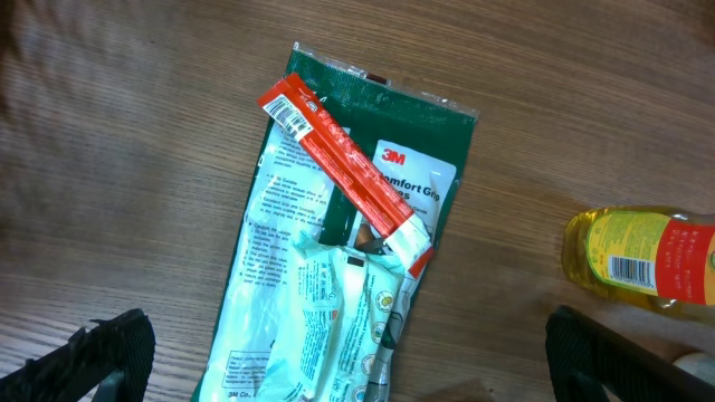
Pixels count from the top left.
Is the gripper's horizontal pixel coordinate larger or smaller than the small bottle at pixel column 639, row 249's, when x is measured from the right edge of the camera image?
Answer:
Larger
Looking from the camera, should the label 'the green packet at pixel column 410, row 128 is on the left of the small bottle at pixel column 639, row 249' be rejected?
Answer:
No
